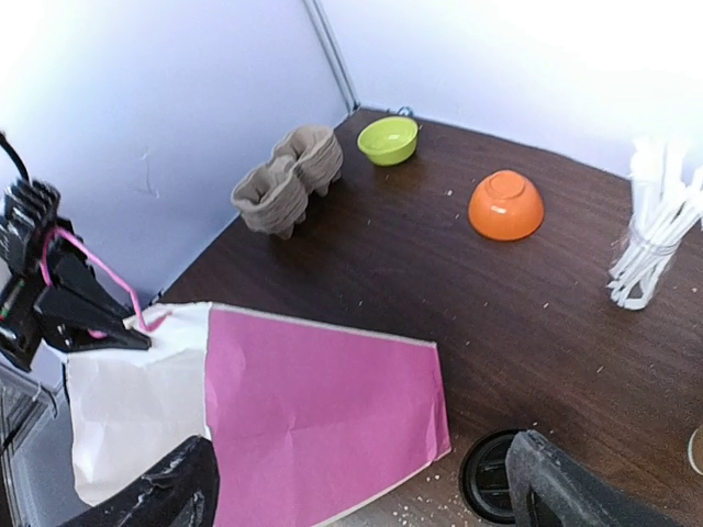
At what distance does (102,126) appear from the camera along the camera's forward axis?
1.709 ft

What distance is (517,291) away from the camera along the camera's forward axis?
1.493ft

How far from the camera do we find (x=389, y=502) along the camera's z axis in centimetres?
34.9

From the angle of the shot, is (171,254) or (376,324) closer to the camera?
(376,324)

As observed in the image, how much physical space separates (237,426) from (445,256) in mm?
423

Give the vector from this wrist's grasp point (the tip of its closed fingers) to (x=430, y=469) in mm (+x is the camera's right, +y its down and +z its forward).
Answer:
(78, 173, 267)

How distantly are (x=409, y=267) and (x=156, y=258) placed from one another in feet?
1.72

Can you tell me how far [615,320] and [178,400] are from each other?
1.557ft

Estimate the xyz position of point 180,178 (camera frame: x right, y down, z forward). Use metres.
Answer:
(-0.353, -0.165, 0.678)

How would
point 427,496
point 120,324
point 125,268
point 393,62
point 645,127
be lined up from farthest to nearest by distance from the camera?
point 393,62 > point 125,268 > point 645,127 > point 427,496 > point 120,324

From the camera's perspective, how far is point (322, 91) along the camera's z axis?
2.768 feet

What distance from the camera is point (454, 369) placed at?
1.385 feet

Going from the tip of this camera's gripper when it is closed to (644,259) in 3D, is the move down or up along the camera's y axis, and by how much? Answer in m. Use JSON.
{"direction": "up", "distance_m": 0.056}

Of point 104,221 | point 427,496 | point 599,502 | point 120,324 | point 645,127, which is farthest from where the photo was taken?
point 104,221

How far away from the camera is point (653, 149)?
246 millimetres

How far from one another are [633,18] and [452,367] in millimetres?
521

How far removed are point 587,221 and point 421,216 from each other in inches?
10.29

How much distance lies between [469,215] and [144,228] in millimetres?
606

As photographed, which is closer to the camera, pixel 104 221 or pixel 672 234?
pixel 672 234

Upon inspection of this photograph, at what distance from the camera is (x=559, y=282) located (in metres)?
0.44

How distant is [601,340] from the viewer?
0.38 metres

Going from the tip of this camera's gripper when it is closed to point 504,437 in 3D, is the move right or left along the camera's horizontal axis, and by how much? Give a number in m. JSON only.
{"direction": "right", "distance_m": 0.123}

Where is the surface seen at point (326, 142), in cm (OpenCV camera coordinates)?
(-5.1, -20.1, 61.1)

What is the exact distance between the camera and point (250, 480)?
0.15 m

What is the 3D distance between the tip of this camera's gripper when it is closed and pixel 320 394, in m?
0.11

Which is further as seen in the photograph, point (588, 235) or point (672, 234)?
point (588, 235)

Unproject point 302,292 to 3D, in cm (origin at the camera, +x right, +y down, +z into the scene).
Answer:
(-8.3, 4.9, 56.7)
